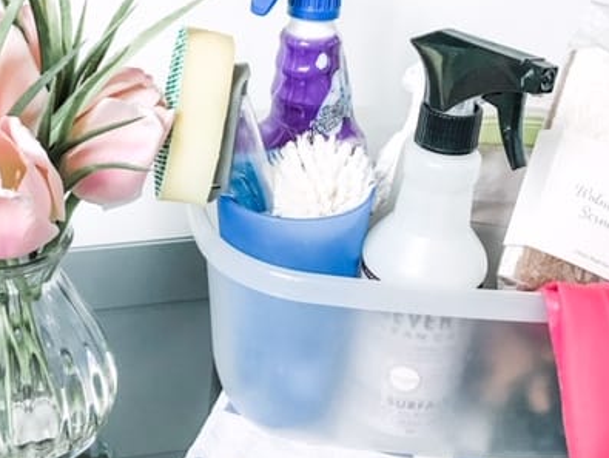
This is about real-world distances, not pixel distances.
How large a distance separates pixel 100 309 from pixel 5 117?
0.31 metres

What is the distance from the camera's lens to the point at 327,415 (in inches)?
23.3

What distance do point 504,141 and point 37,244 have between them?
0.90 feet

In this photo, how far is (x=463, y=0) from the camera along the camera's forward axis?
2.39ft

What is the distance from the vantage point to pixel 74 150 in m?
0.48

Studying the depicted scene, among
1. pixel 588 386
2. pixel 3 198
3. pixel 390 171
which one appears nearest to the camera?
pixel 3 198

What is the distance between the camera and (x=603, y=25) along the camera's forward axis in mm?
631

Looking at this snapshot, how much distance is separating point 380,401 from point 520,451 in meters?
0.10

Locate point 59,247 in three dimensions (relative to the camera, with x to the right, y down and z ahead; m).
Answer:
(-0.13, 0.01, 0.50)

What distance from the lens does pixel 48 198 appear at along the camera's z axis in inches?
17.1

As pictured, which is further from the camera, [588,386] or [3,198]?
[588,386]

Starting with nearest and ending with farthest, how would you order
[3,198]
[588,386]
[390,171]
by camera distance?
[3,198]
[588,386]
[390,171]

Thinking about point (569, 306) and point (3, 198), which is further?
point (569, 306)

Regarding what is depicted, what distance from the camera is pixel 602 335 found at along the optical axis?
0.52m

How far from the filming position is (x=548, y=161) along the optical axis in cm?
60

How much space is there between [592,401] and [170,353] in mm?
301

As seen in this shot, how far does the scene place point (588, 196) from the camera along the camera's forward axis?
0.58 meters

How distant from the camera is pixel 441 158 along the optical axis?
54 centimetres

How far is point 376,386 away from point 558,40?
0.35 metres

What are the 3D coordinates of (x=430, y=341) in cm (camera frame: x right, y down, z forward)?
(7, 7, 56)

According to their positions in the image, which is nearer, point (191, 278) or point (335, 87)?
point (335, 87)

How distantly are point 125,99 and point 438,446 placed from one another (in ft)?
0.95

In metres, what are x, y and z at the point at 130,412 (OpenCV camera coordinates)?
(-0.12, 0.12, 0.63)
